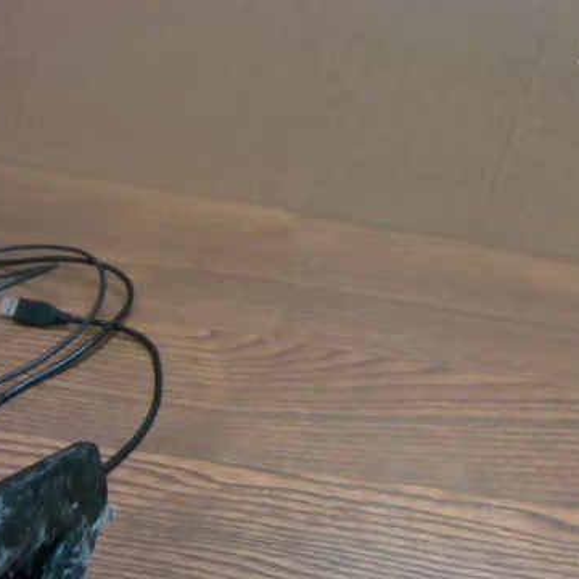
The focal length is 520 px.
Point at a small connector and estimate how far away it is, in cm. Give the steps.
Position in the image: (31, 312)
Endpoints: (0, 308), (71, 318)
Span in pixels = √((71 - 0)² + (318 - 308)²) = 72 px
True span ≈ 4.8 cm
Depth = focal length × true span / span in pixels = 520 × 4.8 / 72 = 34.7 cm
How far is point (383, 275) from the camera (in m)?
0.52
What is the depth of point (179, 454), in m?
0.29
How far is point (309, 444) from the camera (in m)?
0.32
